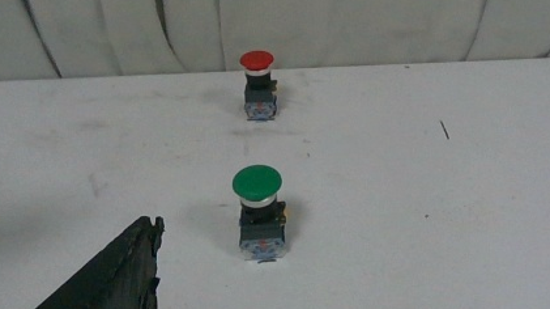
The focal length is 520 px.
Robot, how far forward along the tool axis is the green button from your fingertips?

0.25 m

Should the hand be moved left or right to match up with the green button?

left

